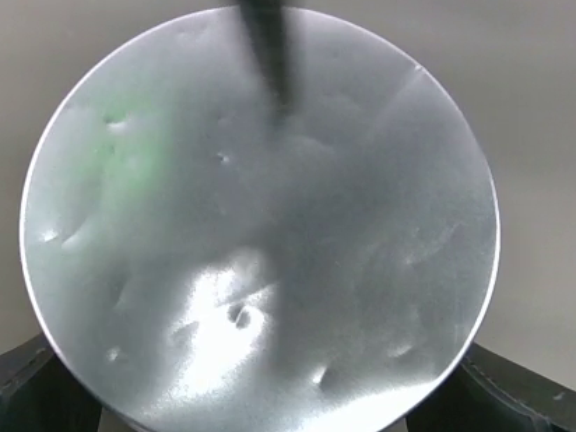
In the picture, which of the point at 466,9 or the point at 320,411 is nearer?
the point at 320,411

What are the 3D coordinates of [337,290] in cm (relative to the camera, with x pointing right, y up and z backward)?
(0.8, -1.2, -8.9)

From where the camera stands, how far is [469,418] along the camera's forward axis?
0.311ft

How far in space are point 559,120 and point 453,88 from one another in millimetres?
34

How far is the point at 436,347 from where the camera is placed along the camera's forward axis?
8.8 cm

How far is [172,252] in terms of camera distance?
89mm

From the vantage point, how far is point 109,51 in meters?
0.175

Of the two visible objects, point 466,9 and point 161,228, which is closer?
point 161,228

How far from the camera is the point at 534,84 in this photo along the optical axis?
7.10 inches

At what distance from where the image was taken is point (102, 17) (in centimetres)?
17.9

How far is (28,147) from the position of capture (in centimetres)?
16.3

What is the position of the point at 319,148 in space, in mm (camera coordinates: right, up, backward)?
(5, 11, -96)

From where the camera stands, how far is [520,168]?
0.560 feet

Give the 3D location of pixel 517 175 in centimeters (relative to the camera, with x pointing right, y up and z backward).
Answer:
(6.9, 1.2, -17.0)

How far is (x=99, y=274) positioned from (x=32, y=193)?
19mm

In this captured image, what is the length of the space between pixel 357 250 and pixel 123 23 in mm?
129

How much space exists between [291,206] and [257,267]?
0.012 metres

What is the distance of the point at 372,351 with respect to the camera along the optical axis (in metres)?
0.087

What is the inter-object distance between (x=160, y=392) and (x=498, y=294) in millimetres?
110

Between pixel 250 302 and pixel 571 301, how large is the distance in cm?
11.2
